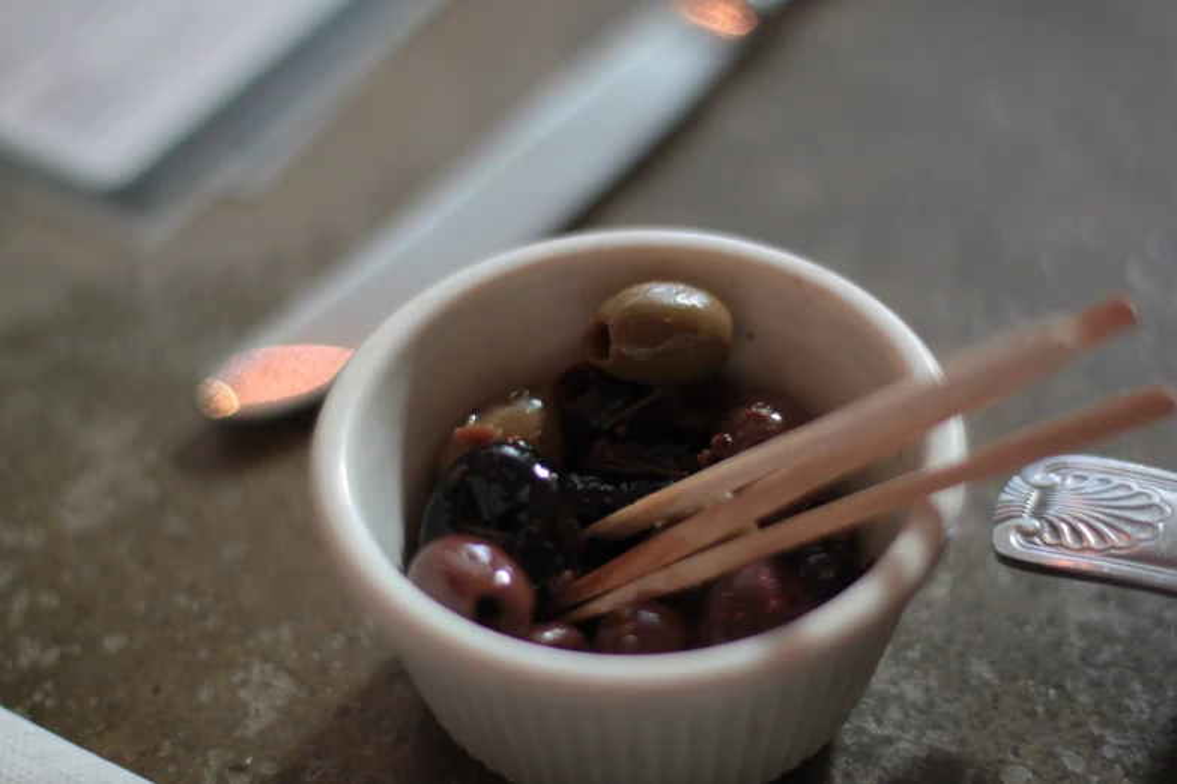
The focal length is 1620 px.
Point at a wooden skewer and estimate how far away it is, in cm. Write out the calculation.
Location: (838, 449)
Edge pixels: (553, 603), (1126, 301)
Size in the image = √((1126 - 553)² + (603 - 301)²) = 648 px
True size ≈ 6.9 cm
Distance from the camera = focal length × true size / size in the image = 1620 × 6.9 / 648 = 17.2 cm
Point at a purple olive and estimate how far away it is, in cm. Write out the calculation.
Location: (475, 581)
Edge pixels: (418, 553), (534, 612)
Size in the image = √((534 - 418)² + (612 - 553)²) = 130 px
True size ≈ 1.5 cm
Distance from the camera = focal length × true size / size in the image = 1620 × 1.5 / 130 = 18.7 cm
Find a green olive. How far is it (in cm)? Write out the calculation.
Location: (660, 334)
Edge pixels: (585, 337), (731, 332)
Size in the image = √((731 - 585)² + (337 - 332)²) = 146 px
True size ≈ 1.9 cm
Distance from the camera = focal length × true size / size in the image = 1620 × 1.9 / 146 = 21.1 cm
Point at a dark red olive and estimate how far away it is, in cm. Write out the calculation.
Location: (508, 509)
Edge pixels: (447, 469), (579, 556)
Size in the image = √((579 - 447)² + (556 - 469)²) = 158 px
True size ≈ 1.9 cm
Distance from the camera = focal length × true size / size in the image = 1620 × 1.9 / 158 = 19.5 cm
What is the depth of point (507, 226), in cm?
29.0
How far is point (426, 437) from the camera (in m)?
0.212
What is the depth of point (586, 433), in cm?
21.3
